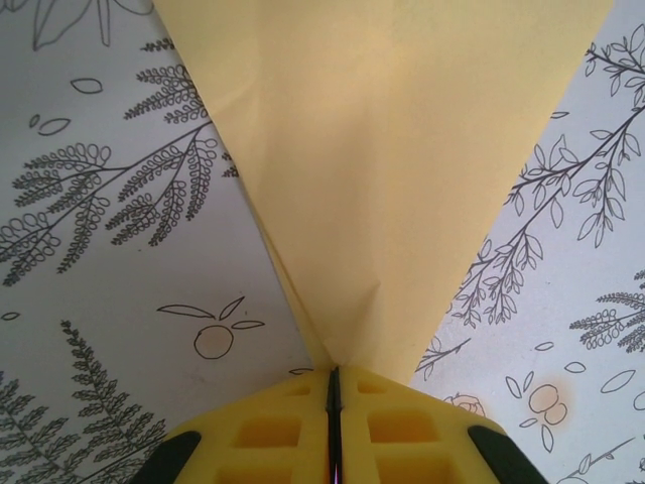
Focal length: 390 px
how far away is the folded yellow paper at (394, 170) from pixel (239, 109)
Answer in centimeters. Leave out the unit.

3.6

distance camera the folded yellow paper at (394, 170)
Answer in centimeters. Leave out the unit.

8.9

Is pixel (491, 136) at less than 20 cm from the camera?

Yes.

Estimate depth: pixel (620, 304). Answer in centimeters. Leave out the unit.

10.5

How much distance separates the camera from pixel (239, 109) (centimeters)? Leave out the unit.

8.2

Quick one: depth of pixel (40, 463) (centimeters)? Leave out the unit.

8.5

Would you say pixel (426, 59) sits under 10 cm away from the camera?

Yes.

